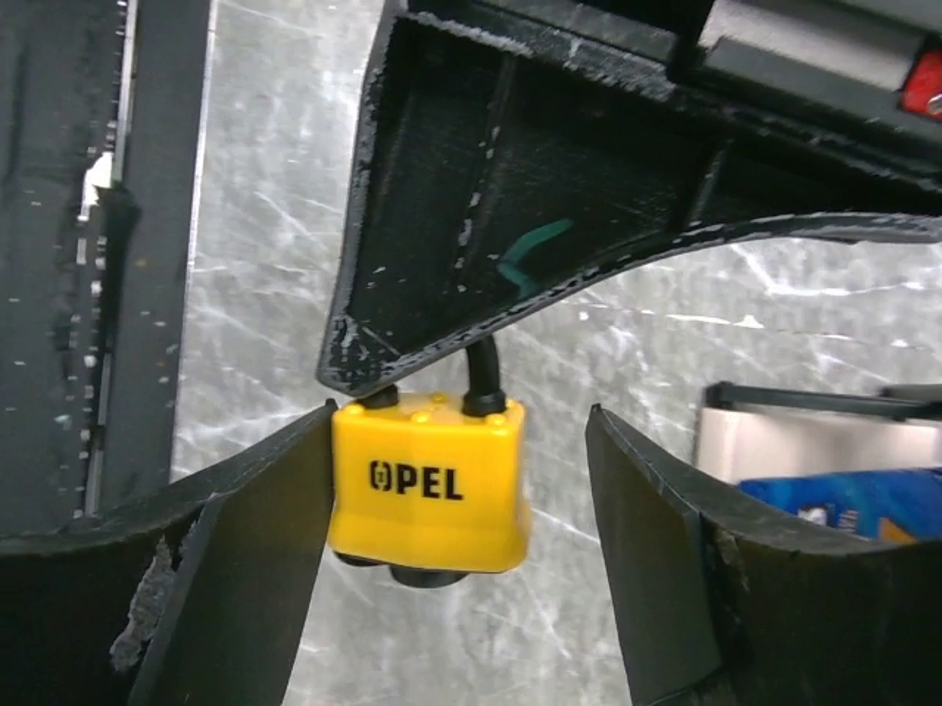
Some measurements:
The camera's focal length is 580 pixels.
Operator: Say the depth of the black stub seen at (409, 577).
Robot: That's 0.135m.
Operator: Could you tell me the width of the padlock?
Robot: Roughly 0.043m.
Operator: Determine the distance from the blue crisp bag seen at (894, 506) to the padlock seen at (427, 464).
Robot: It's about 0.478m.
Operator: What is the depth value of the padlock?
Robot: Roughly 0.128m.
